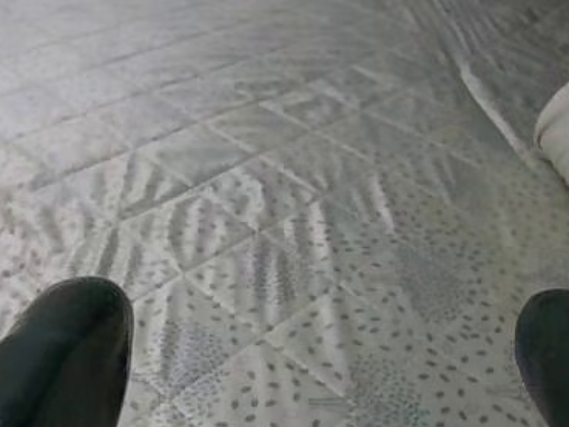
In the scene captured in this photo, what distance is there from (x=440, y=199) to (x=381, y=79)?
0.283 metres

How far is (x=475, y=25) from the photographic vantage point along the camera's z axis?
3.669 feet

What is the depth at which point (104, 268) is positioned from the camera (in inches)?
23.03

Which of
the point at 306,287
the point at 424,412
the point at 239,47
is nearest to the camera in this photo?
the point at 424,412

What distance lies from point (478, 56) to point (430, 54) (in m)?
0.081

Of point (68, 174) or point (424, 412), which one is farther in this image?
point (68, 174)

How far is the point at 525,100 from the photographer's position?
931 millimetres

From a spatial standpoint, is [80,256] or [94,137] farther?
[94,137]

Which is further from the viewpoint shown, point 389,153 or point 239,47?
point 239,47

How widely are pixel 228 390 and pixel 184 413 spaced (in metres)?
0.040

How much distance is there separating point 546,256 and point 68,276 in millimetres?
491

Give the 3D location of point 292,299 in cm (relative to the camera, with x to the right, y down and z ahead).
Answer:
(0.7, 8.1, 57.6)

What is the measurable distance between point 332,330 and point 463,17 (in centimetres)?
79.4

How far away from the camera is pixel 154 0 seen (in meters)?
1.080

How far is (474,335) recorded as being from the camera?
0.564m

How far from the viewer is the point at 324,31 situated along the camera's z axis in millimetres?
1046

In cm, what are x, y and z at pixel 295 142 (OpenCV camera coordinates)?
(1.4, -8.6, 78.4)

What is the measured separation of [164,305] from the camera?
0.556 m

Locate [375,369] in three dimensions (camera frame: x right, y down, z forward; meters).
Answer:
(0.078, 0.133, 0.521)

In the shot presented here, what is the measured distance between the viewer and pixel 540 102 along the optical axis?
932 millimetres

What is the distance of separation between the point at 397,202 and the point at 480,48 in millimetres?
470

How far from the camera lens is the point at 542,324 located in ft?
0.319

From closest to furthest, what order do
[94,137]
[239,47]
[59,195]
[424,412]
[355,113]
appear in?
1. [424,412]
2. [59,195]
3. [94,137]
4. [355,113]
5. [239,47]
